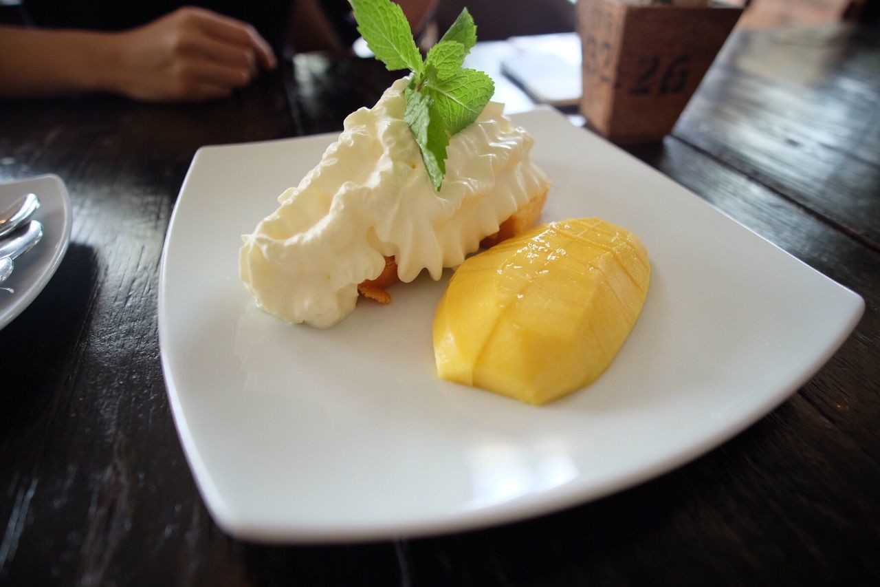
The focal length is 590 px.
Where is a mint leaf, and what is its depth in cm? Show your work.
Location: (427, 134)
Opposite edges: (411, 84), (439, 190)
Apparent span = √((439 − 411)² + (190 − 84)²) = 110 px
True span ≈ 4.0 cm
Depth = focal length × true span ÷ apparent span = 590 × 4.0 ÷ 110 = 21.5 cm
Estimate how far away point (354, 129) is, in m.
0.234
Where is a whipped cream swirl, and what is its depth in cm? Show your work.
Location: (383, 210)
Opposite edges: (244, 281), (529, 135)
Apparent span = √((529 − 244)² + (281 − 135)²) = 320 px
True span ≈ 11.8 cm
Depth = focal length × true span ÷ apparent span = 590 × 11.8 ÷ 320 = 21.8 cm
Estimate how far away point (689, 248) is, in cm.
24.2
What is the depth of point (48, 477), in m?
0.170
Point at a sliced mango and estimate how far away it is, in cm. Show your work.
Location: (541, 310)
Opposite edges: (437, 367), (647, 251)
Apparent span = √((647 − 437)² + (367 − 251)²) = 240 px
True span ≈ 8.0 cm
Depth = focal length × true span ÷ apparent span = 590 × 8.0 ÷ 240 = 19.7 cm
